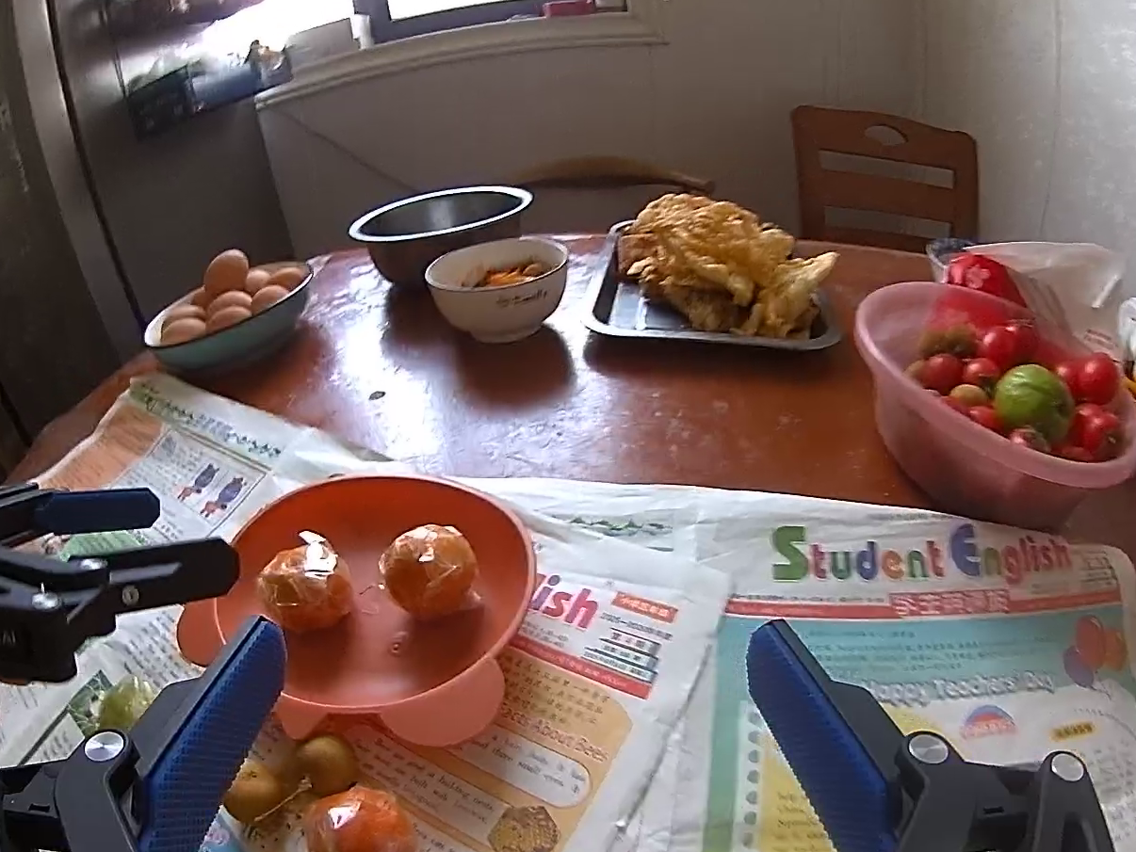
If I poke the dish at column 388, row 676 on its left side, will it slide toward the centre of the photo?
Yes

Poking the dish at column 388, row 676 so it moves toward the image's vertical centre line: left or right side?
Left

